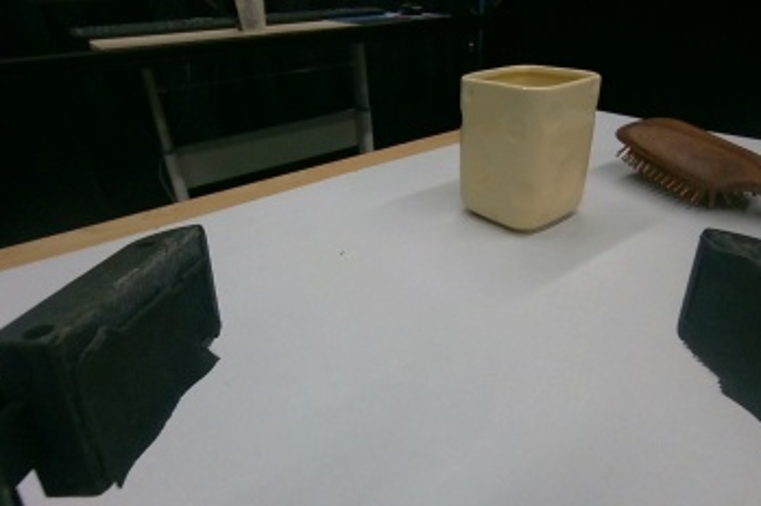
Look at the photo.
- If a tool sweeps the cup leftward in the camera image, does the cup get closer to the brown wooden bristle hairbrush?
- No.
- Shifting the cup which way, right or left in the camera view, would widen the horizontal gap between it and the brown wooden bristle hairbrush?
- Left.
